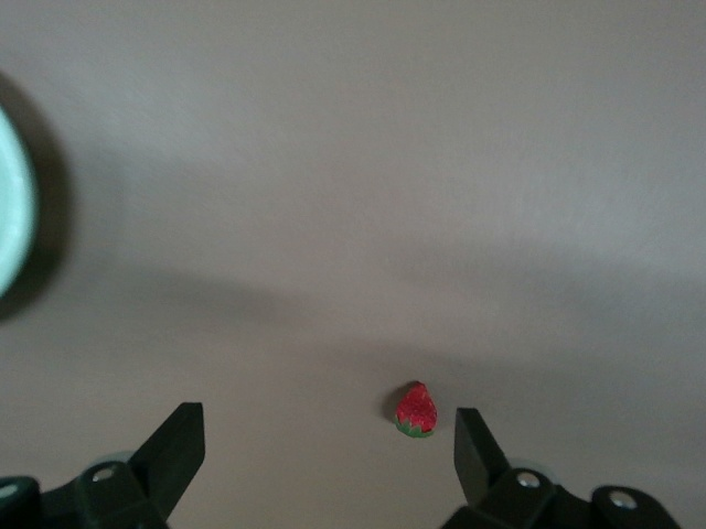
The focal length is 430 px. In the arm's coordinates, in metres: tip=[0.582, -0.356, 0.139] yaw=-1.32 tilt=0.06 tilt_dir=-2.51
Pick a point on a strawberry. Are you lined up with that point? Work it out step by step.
Strawberry: at (415, 416)
Where the gripper would land: (337, 327)
Gap right in the picture ≈ 0.052 m
Gap up in the picture ≈ -0.059 m
Picture right, in the arm's axes = (cos(yaw), sin(yaw)) = (cos(-1.32), sin(-1.32)) = (0.248, -0.969)
Picture up, in the arm's axes = (-sin(yaw), cos(yaw)) = (0.969, 0.248)
Move = gap right × picture right + gap up × picture up = 0.052 × (0.248, -0.969) + (-0.059) × (0.969, 0.248) = (-0.044, -0.065) m
Goal = tip + move = (0.582, -0.356) + (-0.044, -0.065) = (0.538, -0.421) m
Length of the move = √((-0.044)² + (-0.065)²) = 0.078 m
Lined up (within 0.02 m)? 0.078 ≥ 0.02, so no
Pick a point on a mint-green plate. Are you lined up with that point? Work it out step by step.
Mint-green plate: at (18, 190)
Where the gripper would land: (337, 327)
Gap right in the picture ≈ -0.199 m
Gap up in the picture ≈ 0.102 m
Picture right, in the arm's axes = (cos(yaw), sin(yaw)) = (cos(-1.32), sin(-1.32)) = (0.248, -0.969)
Picture up, in the arm's axes = (-sin(yaw), cos(yaw)) = (0.969, 0.248)
Move = gap right × picture right + gap up × picture up = -0.199 × (0.248, -0.969) + 0.102 × (0.969, 0.248) = (0.049, 0.218) m
Goal = tip + move = (0.582, -0.356) + (0.049, 0.218) = (0.631, -0.138) m
Length of the move = √(0.049² + 0.218²) = 0.223 m
Lined up (within 0.02 m)? 0.223 ≥ 0.02, so no
